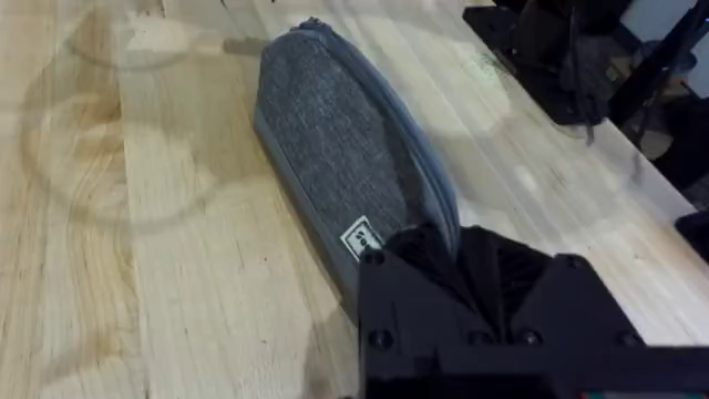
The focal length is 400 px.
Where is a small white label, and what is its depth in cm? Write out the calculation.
Location: (360, 238)
Edge pixels: (347, 247), (373, 230)
Span in the image = sqrt((373 - 347)^2 + (247 - 230)^2) = 31 px
True span: about 1.8 cm
Distance = focal length * true span / span in the image = 400 * 1.8 / 31 = 23.2 cm
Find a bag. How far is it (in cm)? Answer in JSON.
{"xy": [356, 162], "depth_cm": 22.3}
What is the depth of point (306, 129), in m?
0.26
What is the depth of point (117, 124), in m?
0.30
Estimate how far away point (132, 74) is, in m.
0.34
